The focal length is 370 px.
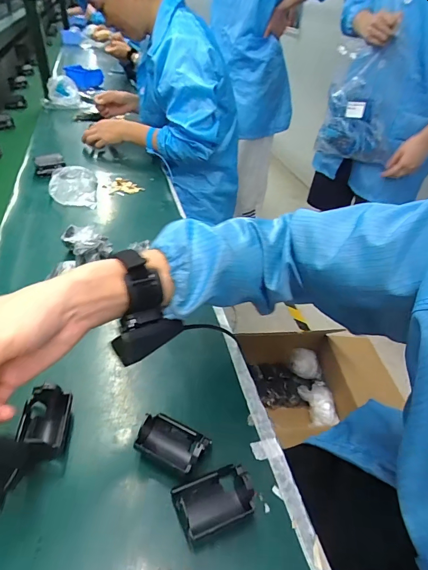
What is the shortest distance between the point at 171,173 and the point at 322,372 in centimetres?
77.1

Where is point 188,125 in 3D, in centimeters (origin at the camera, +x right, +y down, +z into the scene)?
(-6.2, -38.8, 89.2)

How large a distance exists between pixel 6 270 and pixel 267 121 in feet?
4.077

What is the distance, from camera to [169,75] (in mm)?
859

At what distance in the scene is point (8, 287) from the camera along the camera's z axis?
0.632 metres

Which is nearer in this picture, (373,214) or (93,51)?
(373,214)

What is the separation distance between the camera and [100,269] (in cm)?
32.0

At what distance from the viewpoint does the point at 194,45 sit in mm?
864

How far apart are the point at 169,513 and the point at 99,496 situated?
0.232ft

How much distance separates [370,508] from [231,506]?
194 millimetres

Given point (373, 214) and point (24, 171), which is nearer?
point (373, 214)

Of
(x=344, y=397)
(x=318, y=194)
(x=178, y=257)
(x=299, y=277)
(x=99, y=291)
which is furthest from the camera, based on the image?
(x=318, y=194)

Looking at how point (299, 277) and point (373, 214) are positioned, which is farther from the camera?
point (299, 277)

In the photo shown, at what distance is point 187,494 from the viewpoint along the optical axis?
36.0 centimetres

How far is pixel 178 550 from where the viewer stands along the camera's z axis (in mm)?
331

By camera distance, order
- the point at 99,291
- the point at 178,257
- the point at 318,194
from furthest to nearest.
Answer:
the point at 318,194 > the point at 178,257 > the point at 99,291

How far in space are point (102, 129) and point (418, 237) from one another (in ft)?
3.071

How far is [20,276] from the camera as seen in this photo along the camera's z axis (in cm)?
64.1

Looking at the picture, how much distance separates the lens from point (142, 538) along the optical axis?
1.103 ft

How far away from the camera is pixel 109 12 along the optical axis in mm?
1026

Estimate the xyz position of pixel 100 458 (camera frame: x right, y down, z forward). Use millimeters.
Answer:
(-118, 182, 382)

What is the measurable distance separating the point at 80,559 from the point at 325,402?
86.8cm

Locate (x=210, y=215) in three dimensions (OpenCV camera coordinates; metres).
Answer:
(-0.012, -0.214, 1.120)
